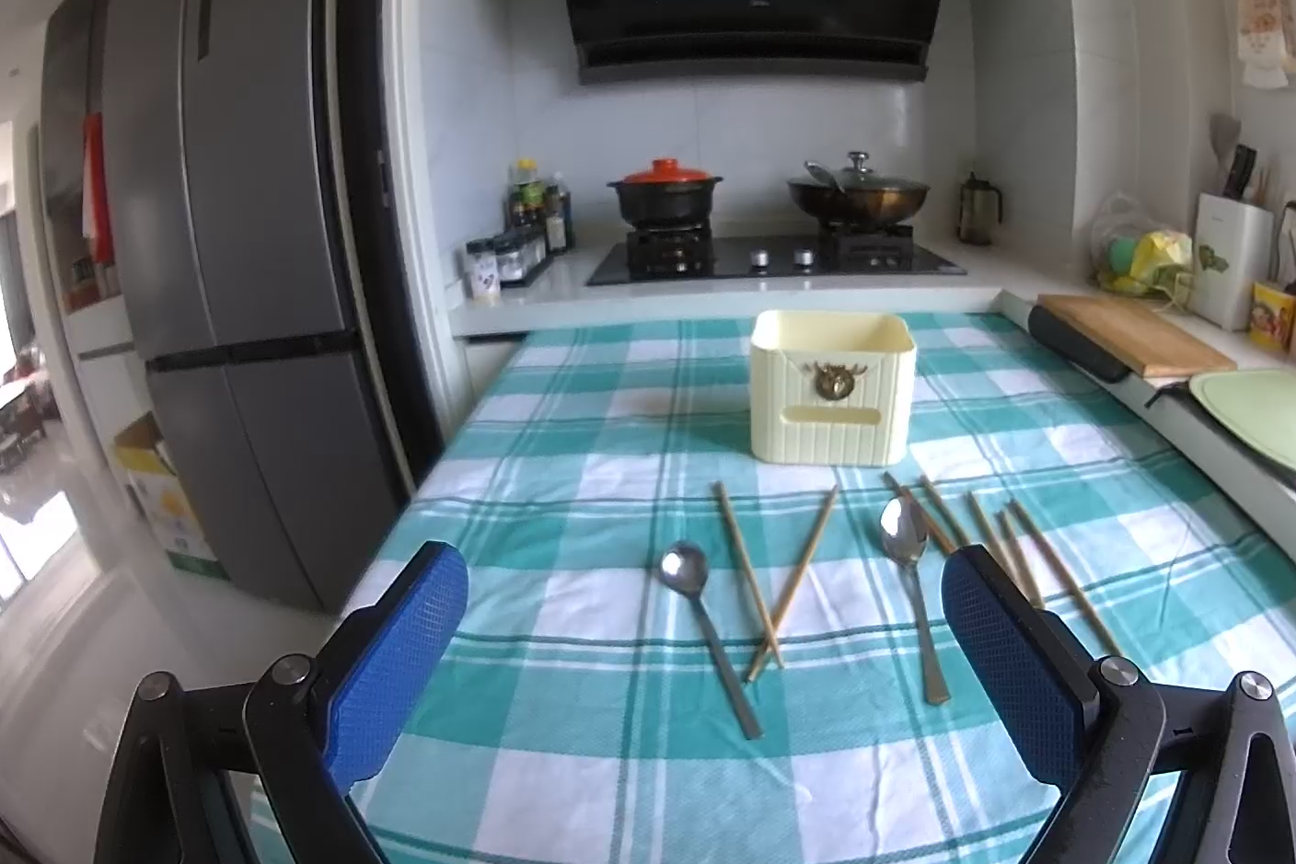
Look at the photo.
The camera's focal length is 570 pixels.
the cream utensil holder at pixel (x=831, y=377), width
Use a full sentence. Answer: From the image, the width of the cream utensil holder at pixel (x=831, y=377) is estimated at 15.9 centimetres.
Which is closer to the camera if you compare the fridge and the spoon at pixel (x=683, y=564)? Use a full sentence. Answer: Of the fridge and the spoon at pixel (x=683, y=564), the shallower in depth is the spoon.
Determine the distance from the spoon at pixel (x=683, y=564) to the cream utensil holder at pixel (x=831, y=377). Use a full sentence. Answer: Between the spoon at pixel (x=683, y=564) and the cream utensil holder at pixel (x=831, y=377), the distance is 22.4 centimetres.
